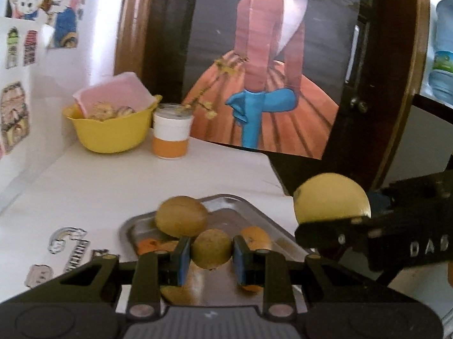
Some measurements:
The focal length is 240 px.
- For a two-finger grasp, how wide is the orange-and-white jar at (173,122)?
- 7.6 cm.
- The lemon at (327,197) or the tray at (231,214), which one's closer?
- The lemon.
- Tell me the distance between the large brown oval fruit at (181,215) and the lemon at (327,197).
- 18.1 cm.
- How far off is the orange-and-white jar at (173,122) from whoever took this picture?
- 45.3 cm.
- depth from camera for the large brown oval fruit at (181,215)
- 28.4 cm.
